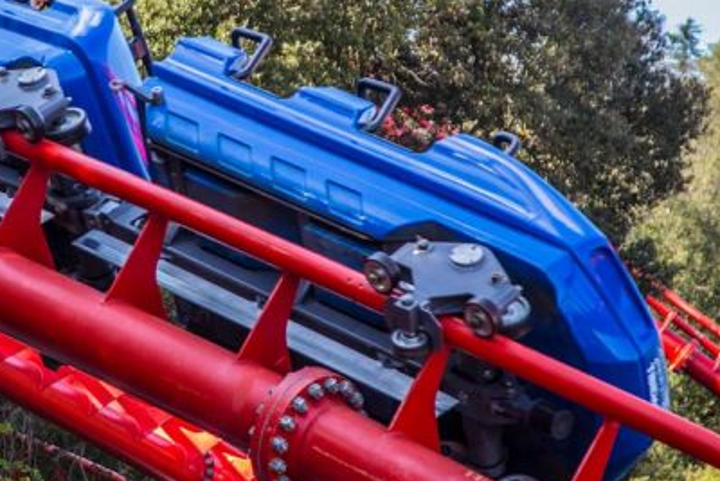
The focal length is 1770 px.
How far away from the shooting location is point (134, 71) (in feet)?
19.3

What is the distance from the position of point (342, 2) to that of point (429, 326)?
13558 mm

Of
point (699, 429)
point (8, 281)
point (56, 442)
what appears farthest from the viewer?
point (56, 442)

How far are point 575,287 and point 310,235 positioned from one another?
85 centimetres

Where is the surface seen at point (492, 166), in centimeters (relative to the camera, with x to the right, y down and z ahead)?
(38, -21, 510)

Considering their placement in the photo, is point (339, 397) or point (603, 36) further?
point (603, 36)

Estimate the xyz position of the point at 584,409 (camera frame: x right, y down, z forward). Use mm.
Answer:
(632, 478, 5110)

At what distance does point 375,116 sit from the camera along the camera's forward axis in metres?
5.22

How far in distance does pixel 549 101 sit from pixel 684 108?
2592 millimetres

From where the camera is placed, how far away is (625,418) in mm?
4160

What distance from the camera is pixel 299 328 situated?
5.24m

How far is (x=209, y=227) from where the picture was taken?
4.64 metres

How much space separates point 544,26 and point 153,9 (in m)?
4.52

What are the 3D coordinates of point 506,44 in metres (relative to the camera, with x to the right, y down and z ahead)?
(1.57, -2.11, 19.13)

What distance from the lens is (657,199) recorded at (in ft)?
69.2

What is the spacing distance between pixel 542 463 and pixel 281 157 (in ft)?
3.84

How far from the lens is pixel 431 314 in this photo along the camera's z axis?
14.2 feet

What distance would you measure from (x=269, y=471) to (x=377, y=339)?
79cm

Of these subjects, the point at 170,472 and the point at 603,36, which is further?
the point at 603,36

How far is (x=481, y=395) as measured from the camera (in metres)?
5.05

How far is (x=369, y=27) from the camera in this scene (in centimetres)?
1767

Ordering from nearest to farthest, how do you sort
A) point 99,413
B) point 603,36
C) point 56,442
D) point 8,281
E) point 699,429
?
1. point 699,429
2. point 8,281
3. point 99,413
4. point 56,442
5. point 603,36

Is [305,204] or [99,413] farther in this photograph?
[99,413]
